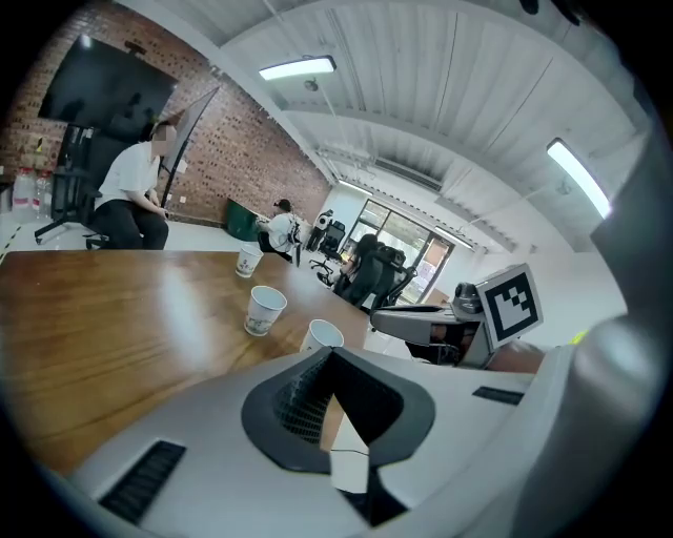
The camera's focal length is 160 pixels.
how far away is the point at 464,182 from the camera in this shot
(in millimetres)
2250 mm from the camera.

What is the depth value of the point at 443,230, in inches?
Its depth is about 159.9 in.

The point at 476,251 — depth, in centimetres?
Roughly 410.9 cm.

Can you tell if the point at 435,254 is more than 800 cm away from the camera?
no

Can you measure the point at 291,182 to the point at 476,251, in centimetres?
approx 603.8 cm

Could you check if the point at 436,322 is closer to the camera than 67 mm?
no

